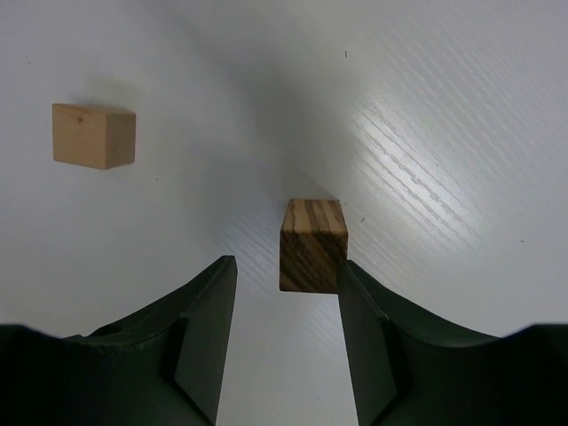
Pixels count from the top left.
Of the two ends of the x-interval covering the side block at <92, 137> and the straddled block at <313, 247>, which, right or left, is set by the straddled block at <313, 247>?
Right.
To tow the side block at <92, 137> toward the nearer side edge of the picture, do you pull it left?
Yes.
